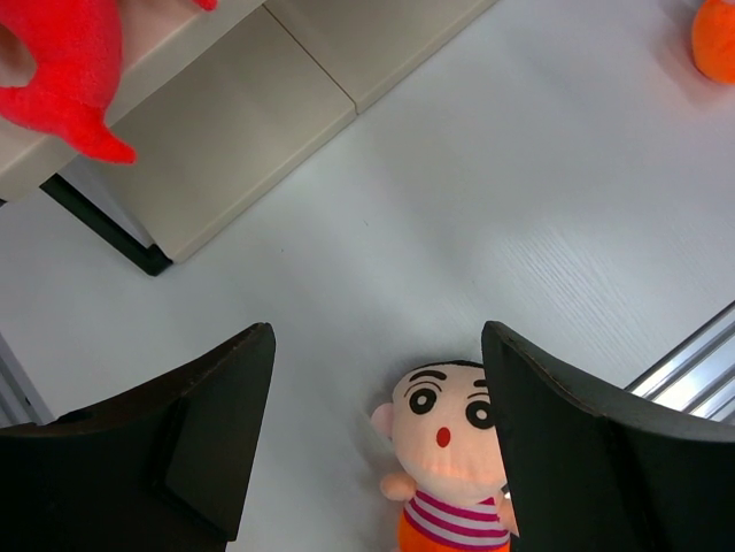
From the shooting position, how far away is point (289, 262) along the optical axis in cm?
43.6

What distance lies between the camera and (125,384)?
1.389 feet

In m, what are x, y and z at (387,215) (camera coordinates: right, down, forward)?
(0.014, -0.060, 0.441)

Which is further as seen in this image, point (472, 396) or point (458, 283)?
point (458, 283)

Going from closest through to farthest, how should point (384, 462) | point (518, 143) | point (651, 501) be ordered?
point (651, 501) < point (384, 462) < point (518, 143)

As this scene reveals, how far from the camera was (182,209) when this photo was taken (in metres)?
0.42

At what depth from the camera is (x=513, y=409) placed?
0.376 feet

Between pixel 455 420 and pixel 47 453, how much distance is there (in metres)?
0.31

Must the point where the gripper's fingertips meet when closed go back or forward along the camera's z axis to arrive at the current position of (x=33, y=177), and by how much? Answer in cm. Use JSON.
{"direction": "forward", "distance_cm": 7.6}

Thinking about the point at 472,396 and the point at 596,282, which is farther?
the point at 596,282

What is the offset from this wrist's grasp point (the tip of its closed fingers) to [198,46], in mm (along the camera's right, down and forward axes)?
(-89, -135, 75)

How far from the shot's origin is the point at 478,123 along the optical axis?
1.480ft

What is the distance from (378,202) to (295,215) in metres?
0.08

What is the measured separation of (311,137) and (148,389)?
14.55 inches

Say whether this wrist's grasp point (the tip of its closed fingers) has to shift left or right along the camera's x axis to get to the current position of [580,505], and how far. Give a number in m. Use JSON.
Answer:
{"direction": "right", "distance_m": 0.035}

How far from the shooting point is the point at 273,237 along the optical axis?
439mm

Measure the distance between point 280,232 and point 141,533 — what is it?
38.0cm

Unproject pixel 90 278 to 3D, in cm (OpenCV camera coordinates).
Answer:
(-27.8, 0.2, 43.6)

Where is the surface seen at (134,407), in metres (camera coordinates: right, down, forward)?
(-0.042, 0.023, 0.079)

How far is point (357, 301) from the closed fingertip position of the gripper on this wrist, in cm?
28.2

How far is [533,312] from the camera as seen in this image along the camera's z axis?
42.8 centimetres

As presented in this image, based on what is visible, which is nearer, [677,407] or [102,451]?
[102,451]

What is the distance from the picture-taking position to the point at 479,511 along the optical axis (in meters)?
0.34

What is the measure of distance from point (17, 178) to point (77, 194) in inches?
6.63

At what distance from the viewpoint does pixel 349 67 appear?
1.424 feet

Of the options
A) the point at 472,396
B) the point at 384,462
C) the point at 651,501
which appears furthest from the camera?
the point at 384,462

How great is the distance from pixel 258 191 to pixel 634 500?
0.41m
